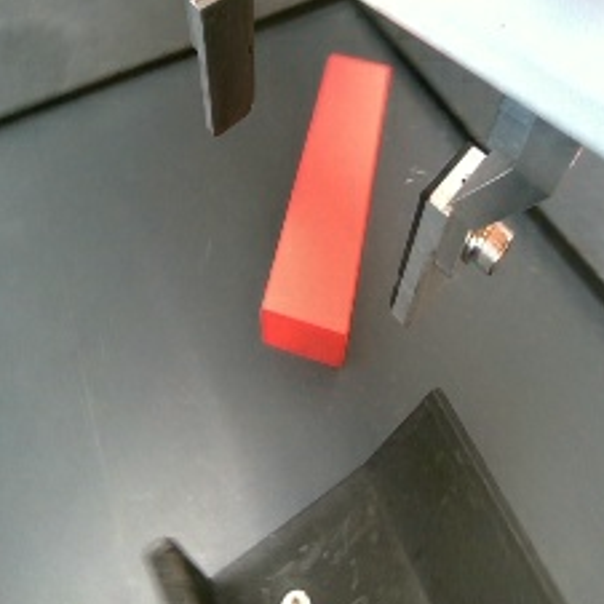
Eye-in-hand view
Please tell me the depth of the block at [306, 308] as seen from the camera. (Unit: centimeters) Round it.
19 centimeters
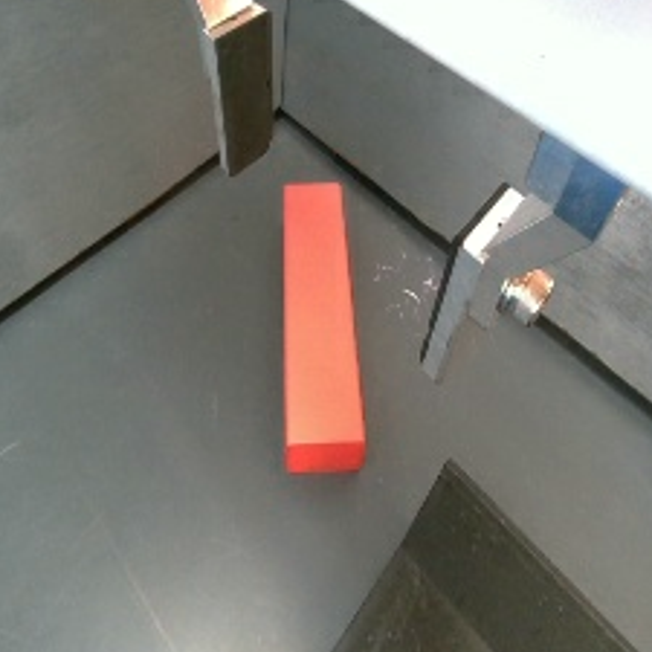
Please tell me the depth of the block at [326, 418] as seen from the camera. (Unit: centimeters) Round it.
23 centimeters
